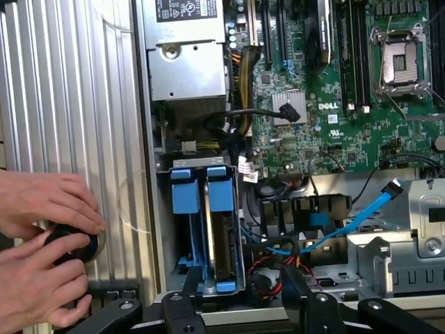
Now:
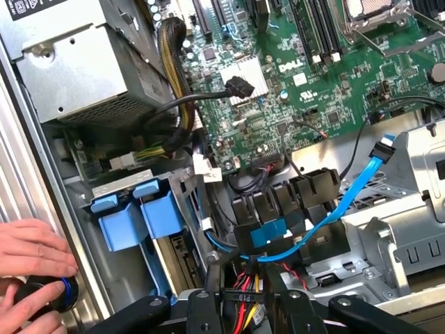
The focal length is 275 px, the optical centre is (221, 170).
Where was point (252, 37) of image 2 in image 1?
[303, 76]
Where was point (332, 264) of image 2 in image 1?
[330, 271]
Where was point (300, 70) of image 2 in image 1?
[334, 112]
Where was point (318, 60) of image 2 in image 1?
[352, 108]
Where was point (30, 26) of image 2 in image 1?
[168, 29]
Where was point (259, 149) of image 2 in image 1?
[287, 166]
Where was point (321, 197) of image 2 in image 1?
[334, 215]
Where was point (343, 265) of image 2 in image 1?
[339, 274]
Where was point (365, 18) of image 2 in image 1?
[394, 85]
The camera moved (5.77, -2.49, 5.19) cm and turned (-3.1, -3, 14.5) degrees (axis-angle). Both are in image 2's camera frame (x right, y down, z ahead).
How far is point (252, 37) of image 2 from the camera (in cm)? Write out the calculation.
Same point in image 1: (303, 76)
Lens distortion: small
Without the rotation = (303, 76) rotated by (3.1, 3, -14.5) degrees = (292, 37)
Shift in x = 292 - 252 = 40 px
Pixels from centre = 292 - 221 = 71 px
Depth = (focal length · move right - pixels from centre · move ahead) / shift = (275 · 5.77 - 71 · 5.19) / 40 = (1586.75 - 368.49) / 40 = 1218.26 / 40 = 30.5 cm
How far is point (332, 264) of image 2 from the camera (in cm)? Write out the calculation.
Same point in image 1: (330, 271)
Lens distortion: small
Without the rotation = (330, 271) rotated by (3.1, 3, -14.5) degrees = (365, 224)
Shift in y = 224 - 264 = -40 px
Pixels from centre = 224 - 170 = 54 px
Depth = (focal length · move down - pixels from centre · move ahead) / shift = (275 · (-2.49) - 54 · 5.19) / (-40) = (-684.75 - 280.26) / (-40) = -965.01 / (-40) = 24.1 cm
